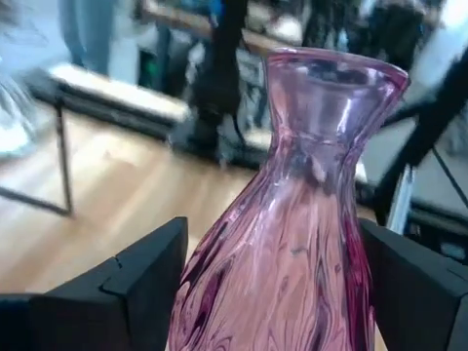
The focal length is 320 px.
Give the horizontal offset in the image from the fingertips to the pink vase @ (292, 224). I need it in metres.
Right 0.003 m.
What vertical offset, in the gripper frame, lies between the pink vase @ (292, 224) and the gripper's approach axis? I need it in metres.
Up 0.013 m.
